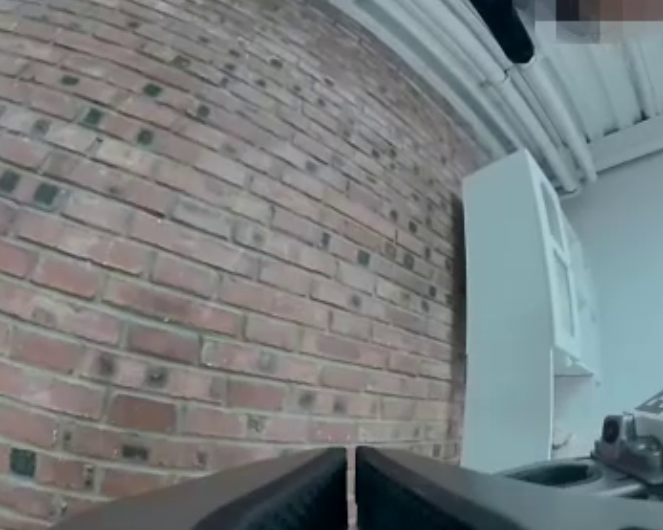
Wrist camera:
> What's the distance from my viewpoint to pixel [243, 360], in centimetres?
Close to 51.2 centimetres.
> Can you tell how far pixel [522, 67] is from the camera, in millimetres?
The camera is 1179 millimetres from pixel [522, 67].
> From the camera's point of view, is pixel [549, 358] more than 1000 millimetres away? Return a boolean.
False
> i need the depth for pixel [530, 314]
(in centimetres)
Depth: 68.8 centimetres.
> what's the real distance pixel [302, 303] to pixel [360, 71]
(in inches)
roughly 37.3 inches
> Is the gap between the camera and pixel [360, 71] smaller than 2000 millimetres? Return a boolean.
True
